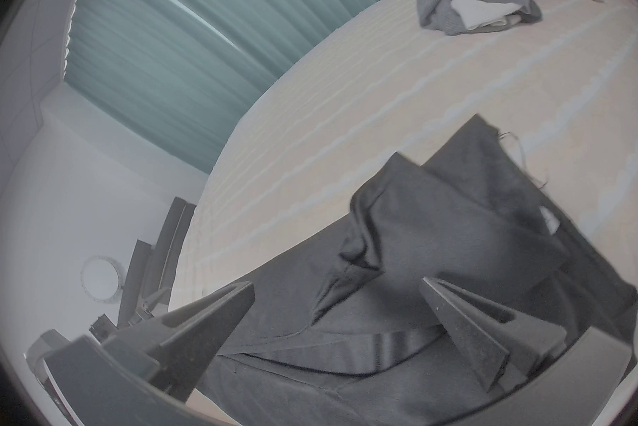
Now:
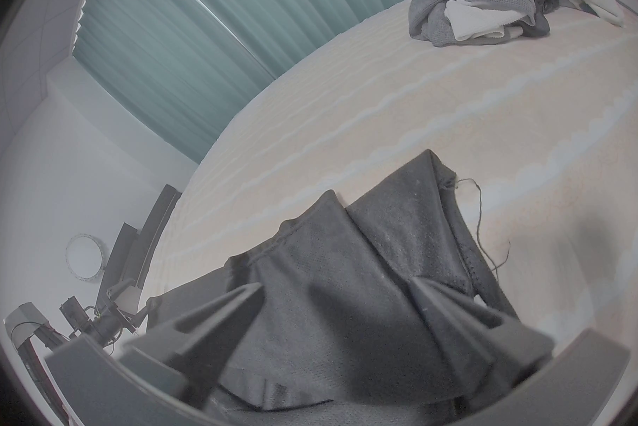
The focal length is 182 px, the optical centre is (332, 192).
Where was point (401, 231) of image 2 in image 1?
[472, 175]
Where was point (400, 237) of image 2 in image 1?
[473, 179]
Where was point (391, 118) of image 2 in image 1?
[431, 96]
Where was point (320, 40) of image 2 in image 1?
[316, 38]
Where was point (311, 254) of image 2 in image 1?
[397, 209]
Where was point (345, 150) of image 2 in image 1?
[396, 126]
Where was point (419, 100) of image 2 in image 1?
[451, 81]
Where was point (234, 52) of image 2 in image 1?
[231, 58]
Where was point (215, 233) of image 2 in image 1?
[261, 225]
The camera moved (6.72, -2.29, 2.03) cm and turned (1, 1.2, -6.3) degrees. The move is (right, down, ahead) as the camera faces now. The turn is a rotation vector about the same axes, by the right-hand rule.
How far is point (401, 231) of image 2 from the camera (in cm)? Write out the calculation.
In image 1: (472, 175)
Lens distortion: too large to triangulate
Estimated depth ~ 10.3 cm
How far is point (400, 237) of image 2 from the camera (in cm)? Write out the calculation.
In image 1: (473, 179)
Lens distortion: too large to triangulate
Estimated depth ~ 10.2 cm
